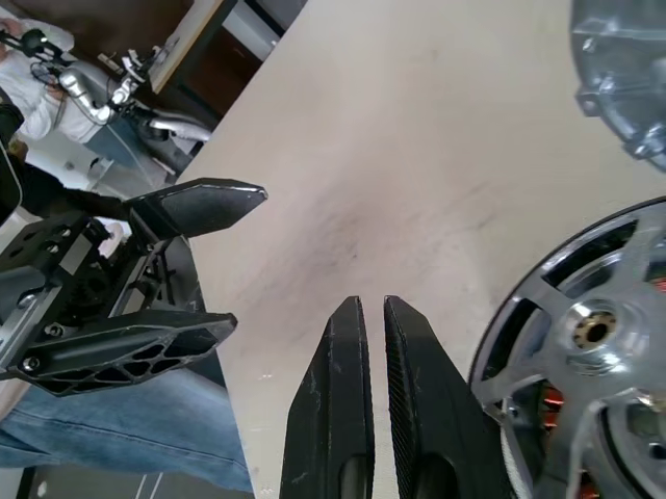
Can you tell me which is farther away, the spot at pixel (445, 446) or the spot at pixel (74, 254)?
The spot at pixel (74, 254)
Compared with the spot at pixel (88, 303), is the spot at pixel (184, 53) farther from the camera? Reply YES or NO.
YES
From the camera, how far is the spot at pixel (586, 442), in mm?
85 mm
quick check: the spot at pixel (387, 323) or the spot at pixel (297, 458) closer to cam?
The spot at pixel (297, 458)
